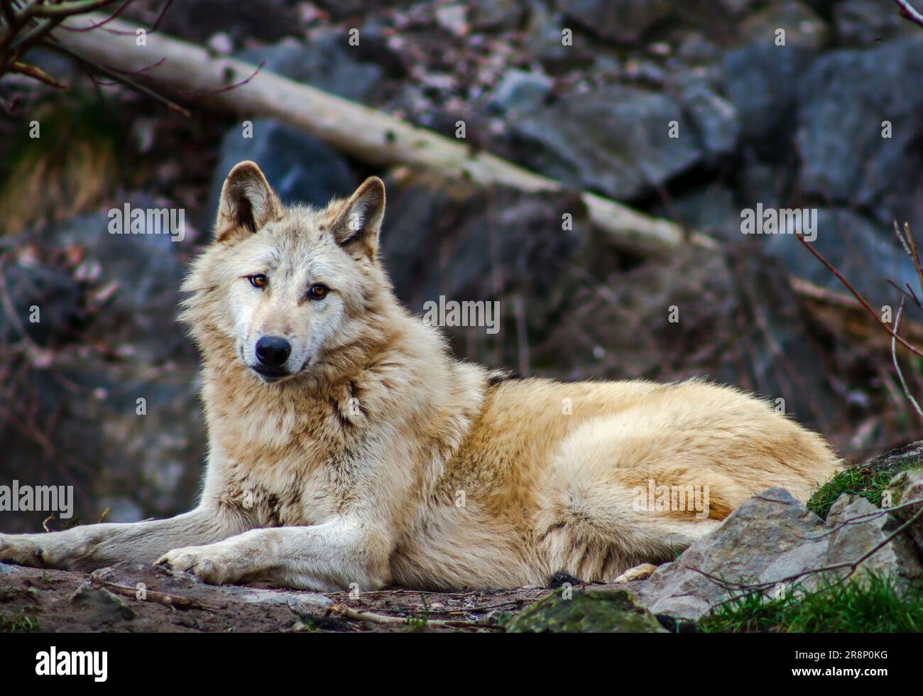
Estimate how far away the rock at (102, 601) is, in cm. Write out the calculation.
Edge pixels: (76, 588), (132, 620)
Physical size: about 28.1 cm
Size in pixels = sqrt((132 - 76)^2 + (620 - 588)^2) = 64 px
Focal length: about 910 px
Distance from the camera = focal length * physical size / size in pixels = 910 * 28.1 / 64 = 399.5 cm
